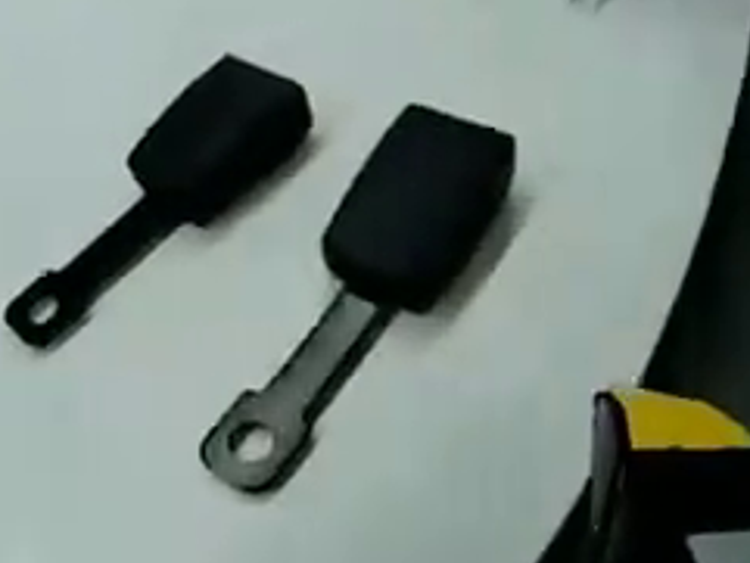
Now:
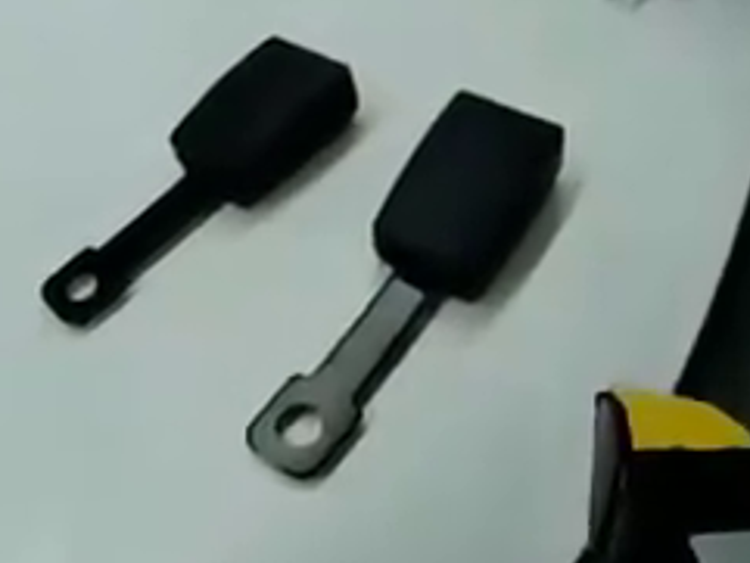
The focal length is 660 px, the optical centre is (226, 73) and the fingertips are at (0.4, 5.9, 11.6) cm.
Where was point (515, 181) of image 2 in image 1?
[465, 193]
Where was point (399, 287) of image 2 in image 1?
[351, 301]
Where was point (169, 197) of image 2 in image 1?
[127, 219]
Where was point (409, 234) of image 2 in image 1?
[358, 249]
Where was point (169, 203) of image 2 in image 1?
[127, 225]
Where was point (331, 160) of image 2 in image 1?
[285, 177]
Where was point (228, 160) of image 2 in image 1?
[182, 180]
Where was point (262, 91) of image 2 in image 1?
[216, 111]
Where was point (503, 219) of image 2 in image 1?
[454, 231]
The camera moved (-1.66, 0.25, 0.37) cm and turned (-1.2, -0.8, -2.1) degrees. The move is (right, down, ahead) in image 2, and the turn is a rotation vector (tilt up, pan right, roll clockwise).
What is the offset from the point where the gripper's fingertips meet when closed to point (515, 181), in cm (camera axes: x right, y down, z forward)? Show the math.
Same point in image 1: (465, 193)
Lens distortion: too large to triangulate
Depth by eye ~ 21.3 cm
Right of the camera ~ 10.1 cm
Down from the camera ~ 3.8 cm
Offset = (right, down, depth) - fingertips = (10.1, 3.8, 21.3) - (0.4, 5.9, 11.6) = (9.7, -2.1, 9.7) cm
Is that point where the fingertips would close? no
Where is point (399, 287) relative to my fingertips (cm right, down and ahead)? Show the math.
Same point in image 1: (351, 301)
Lens distortion: too large to triangulate
Depth by eye ~ 21.7 cm
Right of the camera ~ 6.1 cm
Down from the camera ~ 7.5 cm
Offset = (right, down, depth) - fingertips = (6.1, 7.5, 21.7) - (0.4, 5.9, 11.6) = (5.7, 1.6, 10.1) cm
Is that point where the fingertips would close? no
